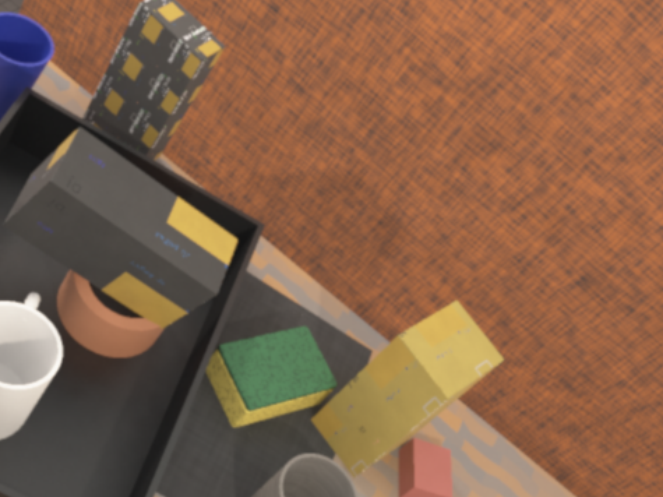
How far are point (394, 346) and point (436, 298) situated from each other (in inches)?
25.06

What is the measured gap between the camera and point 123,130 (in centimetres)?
110.4

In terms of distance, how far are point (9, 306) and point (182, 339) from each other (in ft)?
0.697

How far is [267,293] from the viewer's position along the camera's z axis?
3.666 ft

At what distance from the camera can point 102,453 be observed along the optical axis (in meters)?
0.913

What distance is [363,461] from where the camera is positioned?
101.7cm

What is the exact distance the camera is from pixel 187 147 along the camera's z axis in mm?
1626

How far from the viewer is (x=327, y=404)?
102.6cm

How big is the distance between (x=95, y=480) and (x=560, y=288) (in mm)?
783

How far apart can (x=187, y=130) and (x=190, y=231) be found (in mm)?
720

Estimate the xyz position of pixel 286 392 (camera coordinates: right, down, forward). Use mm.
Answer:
(-42, 135, 1003)

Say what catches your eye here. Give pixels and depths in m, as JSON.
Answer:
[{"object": "block", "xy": [425, 473], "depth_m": 1.043}, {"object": "cup", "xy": [4, 74], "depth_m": 1.002}]

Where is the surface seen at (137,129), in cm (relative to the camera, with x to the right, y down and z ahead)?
(-19.6, -12.0, 109.3)

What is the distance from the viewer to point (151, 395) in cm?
97.1

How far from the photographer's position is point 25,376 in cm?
90.3
